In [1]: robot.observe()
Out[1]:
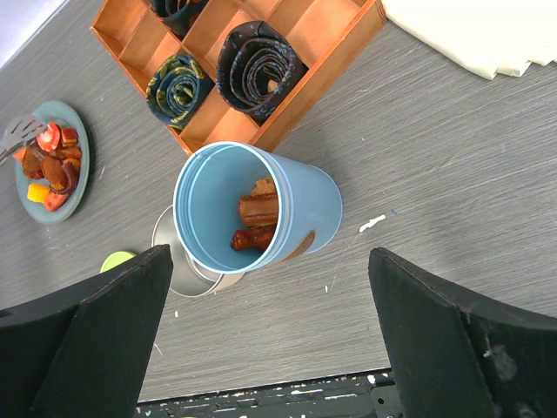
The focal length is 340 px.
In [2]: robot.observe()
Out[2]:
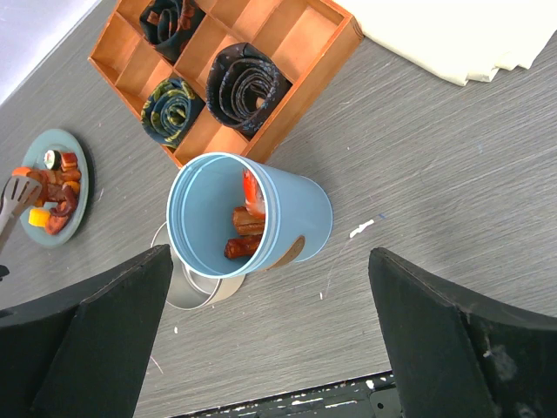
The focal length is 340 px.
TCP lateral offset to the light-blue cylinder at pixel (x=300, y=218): 2.6 cm to the right
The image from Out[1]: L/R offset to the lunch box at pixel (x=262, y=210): 1.0 cm to the left
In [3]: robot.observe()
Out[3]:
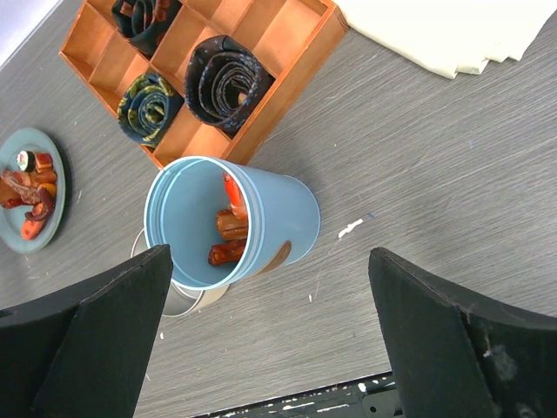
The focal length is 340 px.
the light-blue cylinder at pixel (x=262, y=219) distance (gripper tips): 10.7 cm
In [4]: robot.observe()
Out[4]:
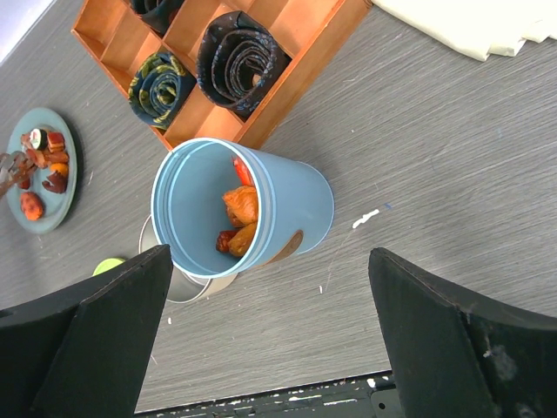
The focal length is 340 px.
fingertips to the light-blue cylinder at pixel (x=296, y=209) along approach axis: 9.8 cm
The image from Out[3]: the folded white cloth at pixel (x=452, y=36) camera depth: 30.8 cm
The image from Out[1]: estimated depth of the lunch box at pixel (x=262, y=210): 34.6 cm
